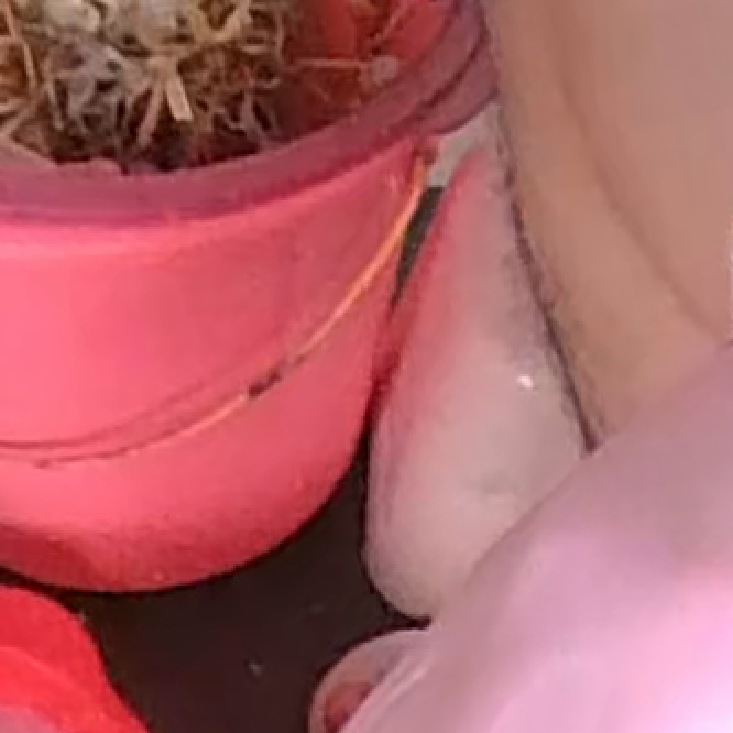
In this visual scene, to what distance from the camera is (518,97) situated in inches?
18.43

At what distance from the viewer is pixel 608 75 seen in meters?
0.432

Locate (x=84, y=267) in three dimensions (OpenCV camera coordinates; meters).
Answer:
(-0.099, -0.035, 0.573)

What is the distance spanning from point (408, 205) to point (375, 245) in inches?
0.80

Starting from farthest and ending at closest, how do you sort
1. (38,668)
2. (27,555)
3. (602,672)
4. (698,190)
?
(27,555), (38,668), (698,190), (602,672)

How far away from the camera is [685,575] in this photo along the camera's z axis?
19.8cm

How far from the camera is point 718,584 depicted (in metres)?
0.198

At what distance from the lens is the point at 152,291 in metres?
0.598

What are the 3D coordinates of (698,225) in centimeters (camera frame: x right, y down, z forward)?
(9.1, -3.9, 44.8)

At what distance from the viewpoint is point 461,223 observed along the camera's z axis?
72.4cm

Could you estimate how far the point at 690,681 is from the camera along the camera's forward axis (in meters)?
0.193

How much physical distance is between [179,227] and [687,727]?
15.52 inches

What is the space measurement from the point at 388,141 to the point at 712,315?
0.164 metres

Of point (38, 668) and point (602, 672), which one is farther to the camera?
point (38, 668)

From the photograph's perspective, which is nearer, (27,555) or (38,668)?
(38,668)

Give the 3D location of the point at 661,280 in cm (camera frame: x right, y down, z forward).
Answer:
(8.4, -2.5, 46.8)

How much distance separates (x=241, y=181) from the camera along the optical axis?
1.855ft

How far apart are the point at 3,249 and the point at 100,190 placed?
44 mm

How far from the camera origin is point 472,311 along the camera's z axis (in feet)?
2.359

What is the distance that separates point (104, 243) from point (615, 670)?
395mm

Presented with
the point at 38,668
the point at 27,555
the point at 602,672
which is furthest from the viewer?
the point at 27,555

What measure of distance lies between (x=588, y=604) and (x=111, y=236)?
38.4 cm
